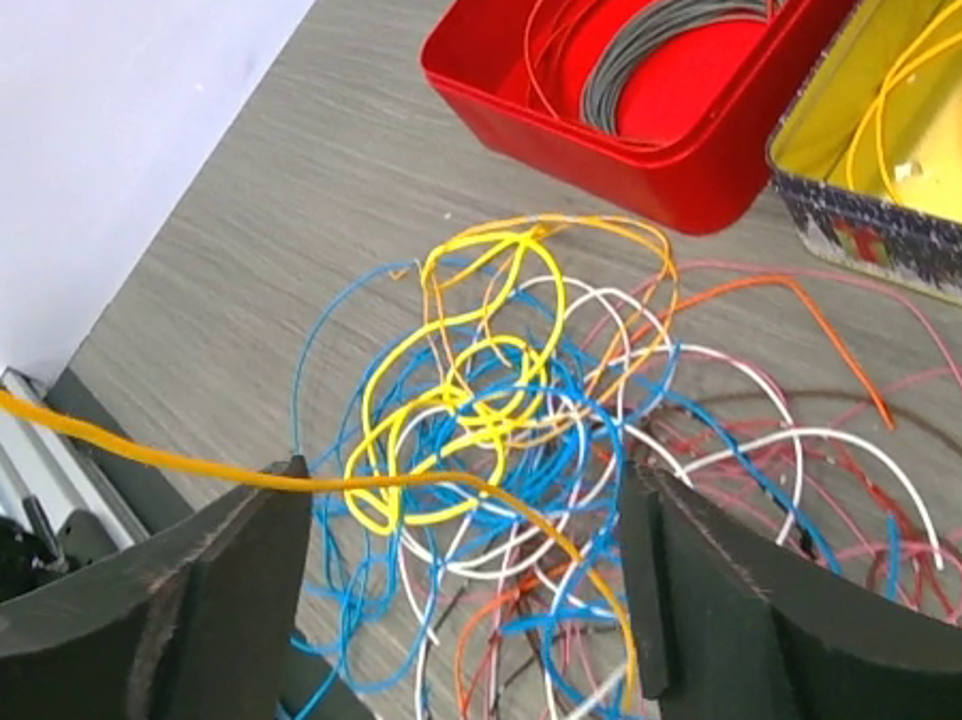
**Please report the left/right offset of the red tray at pixel (745,65) from the gripper. Measure in millimetres.**
right by 101

**Camera view: the grey coil at pixel (706,1) left or right of the gripper?**
right

**How far must I push the gripper forward so the fingertips line up with the red tray at pixel (745,65), in millimetres? Leave out the unit.**
213

**How far in the gripper's pointing direction does the grey coil at pixel (706,1) lie beyond the fingertips, in millimetres? Leave out the unit.**
321

